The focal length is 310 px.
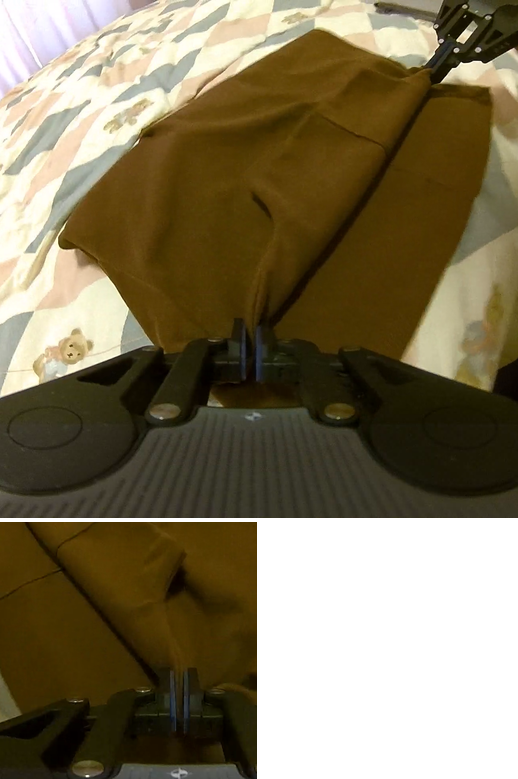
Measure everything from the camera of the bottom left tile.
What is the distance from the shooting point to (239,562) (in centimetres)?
19.3

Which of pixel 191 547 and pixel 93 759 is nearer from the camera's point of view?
pixel 93 759

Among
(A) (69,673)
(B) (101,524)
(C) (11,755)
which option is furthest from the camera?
(B) (101,524)

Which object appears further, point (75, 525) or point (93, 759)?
point (75, 525)

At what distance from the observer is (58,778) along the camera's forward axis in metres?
0.061

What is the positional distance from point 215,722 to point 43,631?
0.546 feet

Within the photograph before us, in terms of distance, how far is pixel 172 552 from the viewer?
205 millimetres

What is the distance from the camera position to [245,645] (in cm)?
17.0

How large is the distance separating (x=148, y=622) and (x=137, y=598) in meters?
0.020

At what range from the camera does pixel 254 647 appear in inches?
6.59

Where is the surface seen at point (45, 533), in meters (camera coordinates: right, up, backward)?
(-0.082, 0.107, -0.271)

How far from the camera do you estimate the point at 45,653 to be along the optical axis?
8.58 inches

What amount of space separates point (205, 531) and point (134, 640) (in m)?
0.104

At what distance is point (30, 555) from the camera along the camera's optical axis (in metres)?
0.272

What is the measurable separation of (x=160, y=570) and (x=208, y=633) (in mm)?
57

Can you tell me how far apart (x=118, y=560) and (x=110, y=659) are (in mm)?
73

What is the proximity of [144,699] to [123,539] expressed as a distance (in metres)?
0.157

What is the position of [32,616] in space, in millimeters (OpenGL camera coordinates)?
(-77, 25, -236)

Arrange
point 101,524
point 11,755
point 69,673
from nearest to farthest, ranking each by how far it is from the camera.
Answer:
point 11,755, point 69,673, point 101,524

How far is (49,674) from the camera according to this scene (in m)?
0.209

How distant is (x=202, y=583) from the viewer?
19.5 centimetres

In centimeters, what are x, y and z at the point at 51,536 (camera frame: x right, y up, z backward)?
(-7.5, 10.3, -26.7)

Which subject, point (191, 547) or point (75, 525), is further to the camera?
point (75, 525)
